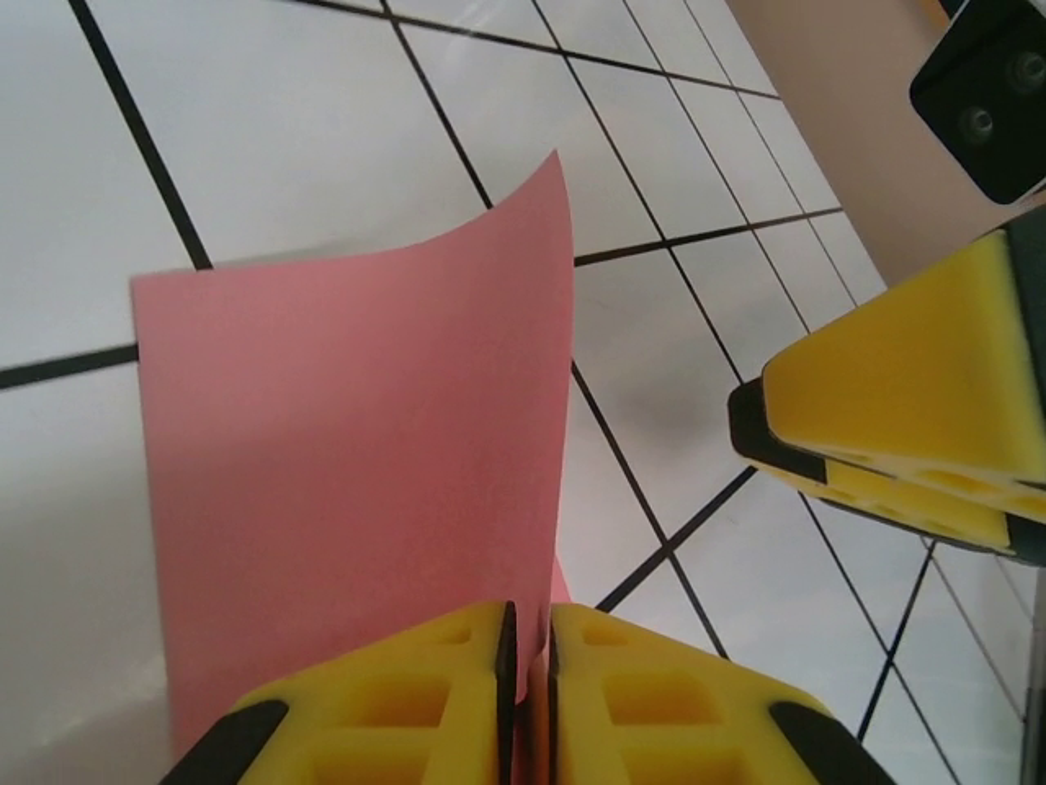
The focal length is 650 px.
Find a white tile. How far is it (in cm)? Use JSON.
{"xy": [666, 156], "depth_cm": 32.1}
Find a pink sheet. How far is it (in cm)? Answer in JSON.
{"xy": [357, 416], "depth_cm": 15.0}
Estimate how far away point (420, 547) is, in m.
0.147
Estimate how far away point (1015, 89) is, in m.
0.142
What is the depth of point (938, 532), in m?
0.144
